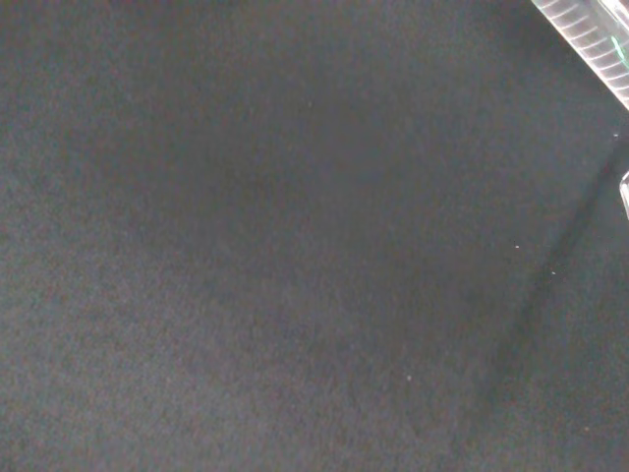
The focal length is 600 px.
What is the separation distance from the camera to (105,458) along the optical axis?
245mm

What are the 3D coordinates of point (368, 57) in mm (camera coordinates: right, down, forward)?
(21, -75, 251)

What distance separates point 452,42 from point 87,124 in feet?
0.510

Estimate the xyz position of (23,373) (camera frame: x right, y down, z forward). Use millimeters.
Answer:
(-120, 56, 248)

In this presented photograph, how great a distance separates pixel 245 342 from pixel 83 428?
0.074 meters

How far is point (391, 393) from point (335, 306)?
1.63 inches

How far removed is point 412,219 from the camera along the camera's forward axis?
9.69 inches

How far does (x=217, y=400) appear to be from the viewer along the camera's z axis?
0.244m

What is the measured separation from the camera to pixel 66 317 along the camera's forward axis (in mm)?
249

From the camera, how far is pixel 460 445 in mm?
240

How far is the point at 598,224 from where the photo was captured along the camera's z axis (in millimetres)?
243

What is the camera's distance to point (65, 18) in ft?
0.842

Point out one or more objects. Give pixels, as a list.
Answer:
- cylinder (590, 44)

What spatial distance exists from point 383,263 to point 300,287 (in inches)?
1.41

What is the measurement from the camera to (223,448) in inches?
9.58
